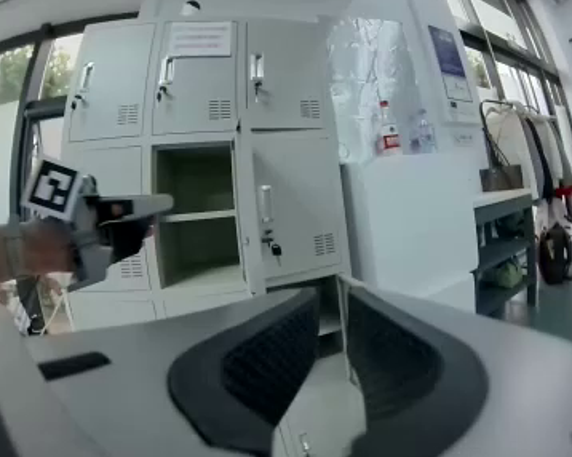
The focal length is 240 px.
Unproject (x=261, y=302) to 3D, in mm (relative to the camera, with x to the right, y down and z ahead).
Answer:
(-10, 31, 102)

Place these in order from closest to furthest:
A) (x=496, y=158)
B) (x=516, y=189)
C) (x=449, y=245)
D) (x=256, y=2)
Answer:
(x=449, y=245), (x=256, y=2), (x=516, y=189), (x=496, y=158)

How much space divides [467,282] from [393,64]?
96.7cm

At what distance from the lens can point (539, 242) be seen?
1265mm

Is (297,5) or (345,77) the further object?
(297,5)

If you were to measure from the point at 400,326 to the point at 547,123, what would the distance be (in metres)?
2.650

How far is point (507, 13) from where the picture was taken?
1.834 m

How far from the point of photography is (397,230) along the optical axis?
757 millimetres

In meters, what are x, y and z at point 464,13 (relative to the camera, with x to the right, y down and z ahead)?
(2.078, -2.503, 1.640)

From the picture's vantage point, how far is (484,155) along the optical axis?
1.436m

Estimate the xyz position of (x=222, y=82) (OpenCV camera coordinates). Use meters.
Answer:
(-0.220, -0.457, 0.685)

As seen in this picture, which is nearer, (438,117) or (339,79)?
(339,79)

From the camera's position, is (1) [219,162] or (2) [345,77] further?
(1) [219,162]

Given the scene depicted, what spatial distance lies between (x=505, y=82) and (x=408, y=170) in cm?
287.3

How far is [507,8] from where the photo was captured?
1.843m

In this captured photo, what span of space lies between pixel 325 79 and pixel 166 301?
88.8 cm

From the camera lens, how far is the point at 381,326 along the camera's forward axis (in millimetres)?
95

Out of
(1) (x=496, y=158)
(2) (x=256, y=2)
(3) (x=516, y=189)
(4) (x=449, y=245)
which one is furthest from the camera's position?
(1) (x=496, y=158)

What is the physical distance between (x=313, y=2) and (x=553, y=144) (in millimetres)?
2315

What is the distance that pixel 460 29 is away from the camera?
62.41 inches

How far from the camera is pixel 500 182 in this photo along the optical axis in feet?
4.377

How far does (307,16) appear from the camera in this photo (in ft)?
3.703

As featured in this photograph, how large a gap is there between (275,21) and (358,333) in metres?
0.977
